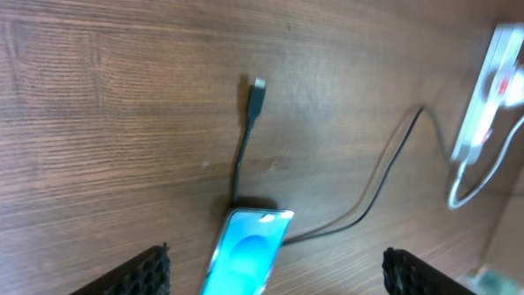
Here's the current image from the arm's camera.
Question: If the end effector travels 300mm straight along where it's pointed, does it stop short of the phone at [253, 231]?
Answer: No.

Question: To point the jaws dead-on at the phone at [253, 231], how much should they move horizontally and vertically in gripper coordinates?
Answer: Left 2.7cm / down 10.4cm.

